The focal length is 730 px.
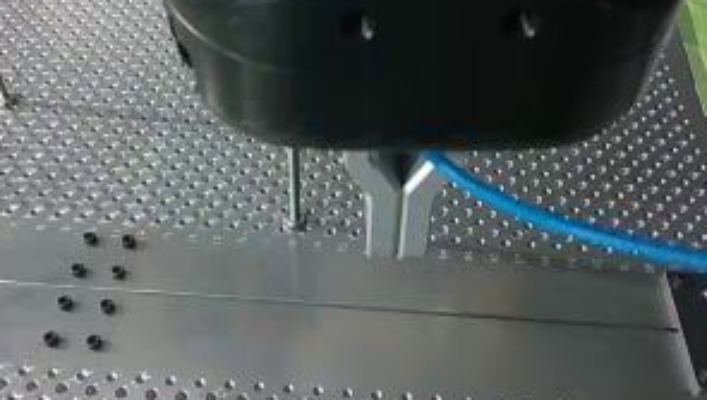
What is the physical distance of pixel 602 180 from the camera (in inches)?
25.00

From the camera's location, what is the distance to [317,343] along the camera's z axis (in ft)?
1.695

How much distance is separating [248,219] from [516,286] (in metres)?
0.218

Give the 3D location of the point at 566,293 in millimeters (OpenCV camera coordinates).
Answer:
(161, 71, 555)

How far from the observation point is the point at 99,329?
1.696 ft

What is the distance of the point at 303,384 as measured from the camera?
49.5 centimetres

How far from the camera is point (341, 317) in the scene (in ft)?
1.748

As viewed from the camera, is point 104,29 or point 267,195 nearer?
point 267,195

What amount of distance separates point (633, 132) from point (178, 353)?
0.450 metres

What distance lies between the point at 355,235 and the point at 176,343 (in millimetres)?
163

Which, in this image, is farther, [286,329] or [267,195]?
[267,195]

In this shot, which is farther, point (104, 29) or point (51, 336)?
point (104, 29)

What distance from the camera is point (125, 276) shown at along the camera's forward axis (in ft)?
1.799

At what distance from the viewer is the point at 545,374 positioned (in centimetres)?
50.9

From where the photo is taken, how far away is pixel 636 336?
53.3 cm

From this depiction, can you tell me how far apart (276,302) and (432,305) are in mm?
116

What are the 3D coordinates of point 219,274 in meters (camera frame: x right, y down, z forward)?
(-0.102, 0.057, 0.553)
